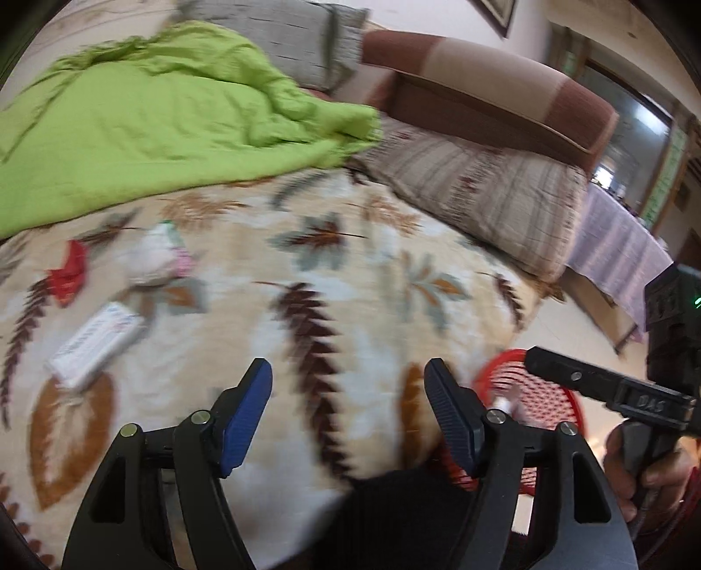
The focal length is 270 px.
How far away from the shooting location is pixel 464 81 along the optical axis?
551 mm

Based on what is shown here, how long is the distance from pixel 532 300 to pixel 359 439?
461 mm

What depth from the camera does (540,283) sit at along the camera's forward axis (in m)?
0.50

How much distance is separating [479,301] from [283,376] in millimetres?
306

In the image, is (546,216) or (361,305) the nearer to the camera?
(361,305)

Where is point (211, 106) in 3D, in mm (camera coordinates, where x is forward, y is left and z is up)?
(463, 325, 437)

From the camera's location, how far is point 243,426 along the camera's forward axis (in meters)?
0.08

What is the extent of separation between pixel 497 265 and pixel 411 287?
239 millimetres

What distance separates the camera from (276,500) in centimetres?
15.0

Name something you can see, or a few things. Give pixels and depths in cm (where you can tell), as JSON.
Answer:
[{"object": "red scrap", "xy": [68, 276]}, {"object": "leaf-patterned blanket", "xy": [351, 307], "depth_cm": 30.5}, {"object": "white box", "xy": [94, 347]}, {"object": "striped pillow", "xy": [482, 189], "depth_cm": 52.1}, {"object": "green quilt", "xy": [154, 123], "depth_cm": 37.9}, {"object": "crumpled white wrapper", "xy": [151, 259], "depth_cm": 23.4}]

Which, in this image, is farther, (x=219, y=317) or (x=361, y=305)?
(x=361, y=305)

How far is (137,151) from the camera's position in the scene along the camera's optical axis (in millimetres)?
370

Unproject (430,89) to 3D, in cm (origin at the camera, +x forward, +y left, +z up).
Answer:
(66.6, -26.6, 65.9)

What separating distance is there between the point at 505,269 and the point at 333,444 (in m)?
0.46

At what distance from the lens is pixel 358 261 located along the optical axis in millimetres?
380

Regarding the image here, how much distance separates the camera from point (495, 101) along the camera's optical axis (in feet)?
1.70

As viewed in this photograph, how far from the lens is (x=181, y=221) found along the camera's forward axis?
1.165 ft

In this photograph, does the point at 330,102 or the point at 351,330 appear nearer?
the point at 351,330
